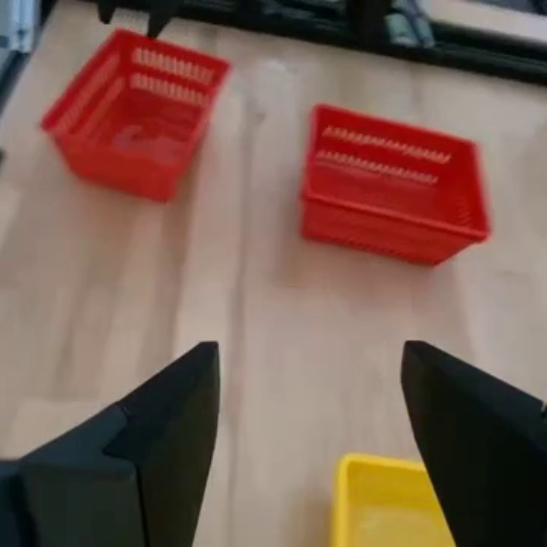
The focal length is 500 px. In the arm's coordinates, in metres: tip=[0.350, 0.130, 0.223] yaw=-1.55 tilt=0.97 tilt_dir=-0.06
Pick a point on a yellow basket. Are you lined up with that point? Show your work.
Yellow basket: pixel (388, 515)
Going straight down, the gripper lands at: (235, 524)
Offset right in the image ≈ 0.094 m
Offset up in the image ≈ 0.007 m
Image right, in the arm's axes = (cos(yaw), sin(yaw)) = (cos(-1.55), sin(-1.55)) = (0.021, -1.000)
Image up, in the arm's axes = (-sin(yaw), cos(yaw)) = (1.000, 0.021)
Move = offset right · image right + offset up · image up = 0.094 · (0.021, -1.000) + 0.007 · (1.000, 0.021) = (0.009, -0.094) m
New position = tip + move = (0.350, 0.130) + (0.009, -0.094) = (0.359, 0.036) m
Length of the move = √(0.009² + (-0.094)²) = 0.094 m
Lined up (within 0.02 m)? 0.094 ≥ 0.02, so no
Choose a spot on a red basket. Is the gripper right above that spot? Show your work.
Red basket: pixel (125, 122)
Going straight down, the gripper lands at: (235, 524)
Offset right in the image ≈ -0.117 m
Offset up in the image ≈ 0.337 m
Image right, in the arm's axes = (cos(yaw), sin(yaw)) = (cos(-1.55), sin(-1.55)) = (0.021, -1.000)
Image up, in the arm's axes = (-sin(yaw), cos(yaw)) = (1.000, 0.021)
Move = offset right · image right + offset up · image up = -0.117 · (0.021, -1.000) + 0.337 · (1.000, 0.021) = (0.335, 0.124) m
New position = tip + move = (0.350, 0.130) + (0.335, 0.124) = (0.685, 0.254) m
Length of the move = √(0.335² + 0.124²) = 0.357 m
Lined up (within 0.02 m)? 0.357 ≥ 0.02, so no
